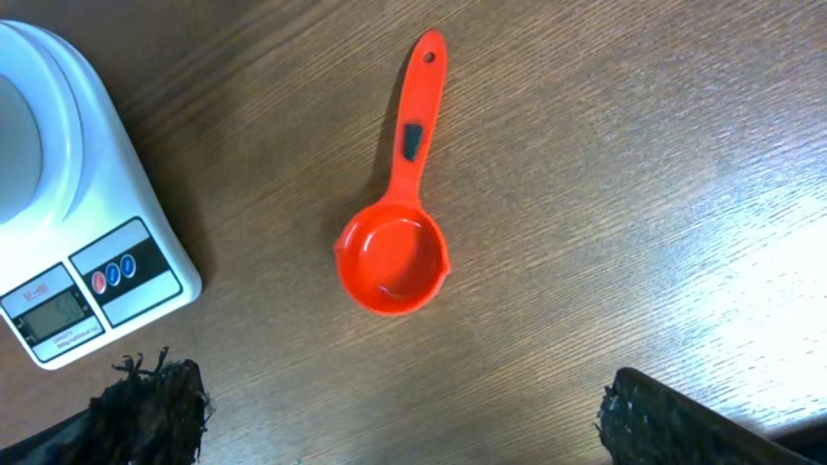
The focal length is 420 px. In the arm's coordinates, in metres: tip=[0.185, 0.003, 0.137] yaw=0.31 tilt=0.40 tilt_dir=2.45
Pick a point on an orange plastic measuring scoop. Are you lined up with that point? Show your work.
Orange plastic measuring scoop: pixel (392, 247)
Where the gripper would land: (470, 270)
Gap right in the image ≈ -0.044 m
Gap up in the image ≈ 0.012 m
Image right, in the arm's axes = (cos(yaw), sin(yaw)) = (cos(0.31), sin(0.31)) = (0.952, 0.305)
Image up, in the arm's axes = (-sin(yaw), cos(yaw)) = (-0.305, 0.952)
Move = gap right × image right + gap up × image up = -0.044 × (0.952, 0.305) + 0.012 × (-0.305, 0.952) = (-0.046, -0.002) m
Goal = tip + move = (0.185, 0.003) + (-0.046, -0.002) = (0.139, 0.001) m
Distance to move = √((-0.046)² + (-0.002)²) = 0.046 m
Lined up (within 0.02 m)? 0.046 ≥ 0.02, so no
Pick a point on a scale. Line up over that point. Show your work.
Scale: pixel (98, 273)
Where the gripper would land: (470, 270)
Gap right in the image ≈ -0.243 m
Gap up in the image ≈ -0.010 m
Image right, in the arm's axes = (cos(yaw), sin(yaw)) = (cos(0.31), sin(0.31)) = (0.952, 0.305)
Image up, in the arm's axes = (-sin(yaw), cos(yaw)) = (-0.305, 0.952)
Move = gap right × image right + gap up × image up = -0.243 × (0.952, 0.305) + (-0.010) × (-0.305, 0.952) = (-0.228, -0.084) m
Goal = tip + move = (0.185, 0.003) + (-0.228, -0.084) = (-0.043, -0.081) m
Distance to move = √((-0.228)² + (-0.084)²) = 0.243 m
Lined up to begin with (within 0.02 m)? 0.243 ≥ 0.02, so no
